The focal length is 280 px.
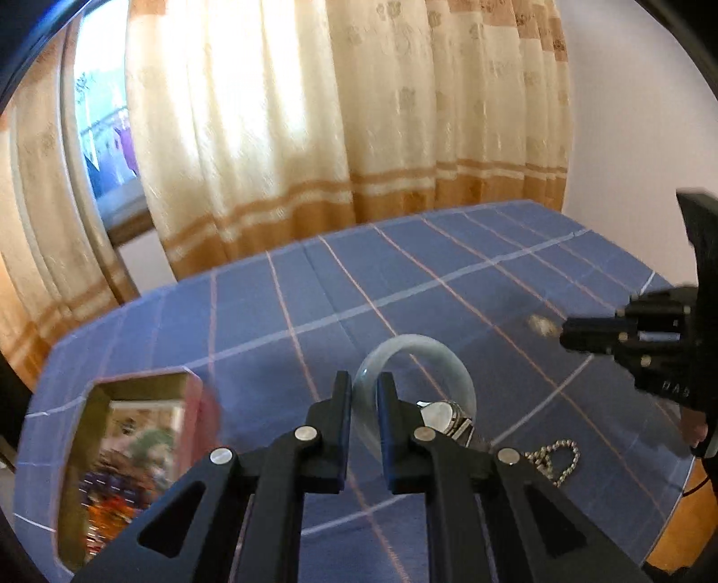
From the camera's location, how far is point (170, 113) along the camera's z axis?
1.381ft

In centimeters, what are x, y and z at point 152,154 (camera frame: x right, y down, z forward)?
(-49.9, -37.0, 43.7)

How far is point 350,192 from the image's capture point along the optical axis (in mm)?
731

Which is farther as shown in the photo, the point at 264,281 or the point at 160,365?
the point at 264,281

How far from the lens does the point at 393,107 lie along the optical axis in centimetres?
63.9

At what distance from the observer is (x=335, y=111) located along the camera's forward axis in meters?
0.573

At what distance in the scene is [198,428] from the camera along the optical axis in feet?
0.509

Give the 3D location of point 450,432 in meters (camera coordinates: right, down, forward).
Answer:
(0.046, 0.063, 0.127)

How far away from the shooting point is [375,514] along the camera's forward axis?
5.36 inches

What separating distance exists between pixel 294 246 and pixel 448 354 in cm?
33.8

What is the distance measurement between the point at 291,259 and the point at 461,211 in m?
0.343

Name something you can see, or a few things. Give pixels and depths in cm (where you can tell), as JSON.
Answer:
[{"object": "bead chain", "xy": [554, 458]}, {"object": "pale jade bangle", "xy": [453, 363]}, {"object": "open red tin", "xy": [135, 386], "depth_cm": 18.2}, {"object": "silver watch", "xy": [444, 415], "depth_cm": 13.4}]

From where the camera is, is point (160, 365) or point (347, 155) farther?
point (347, 155)

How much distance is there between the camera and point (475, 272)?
1.087 ft

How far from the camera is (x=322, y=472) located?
2.65 inches

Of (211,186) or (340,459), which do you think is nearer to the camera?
(340,459)

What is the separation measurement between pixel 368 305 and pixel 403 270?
0.080m

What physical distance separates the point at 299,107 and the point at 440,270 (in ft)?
1.976
